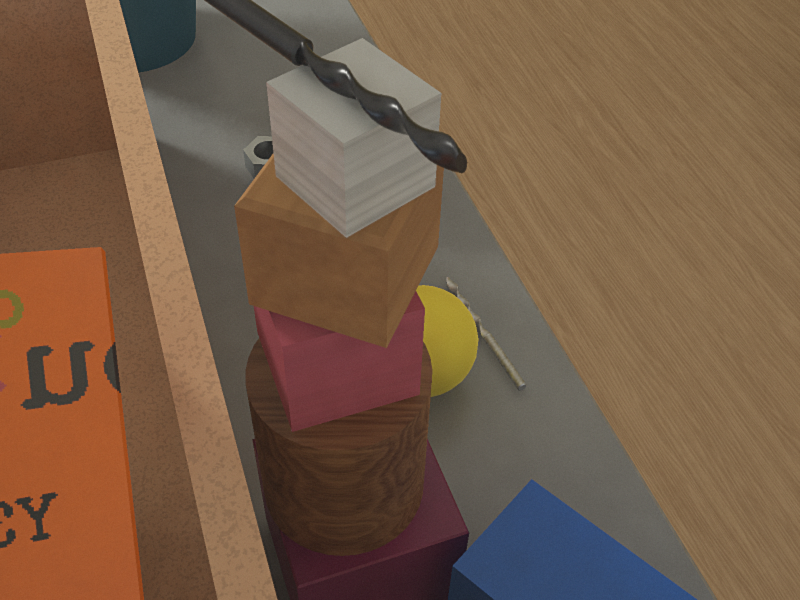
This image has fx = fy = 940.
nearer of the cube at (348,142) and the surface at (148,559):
The cube at (348,142)
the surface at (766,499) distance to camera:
1134 millimetres
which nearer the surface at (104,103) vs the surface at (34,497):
The surface at (34,497)
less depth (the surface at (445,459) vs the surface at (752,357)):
The surface at (445,459)
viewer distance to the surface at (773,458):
1172 millimetres
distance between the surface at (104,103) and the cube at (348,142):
288 millimetres
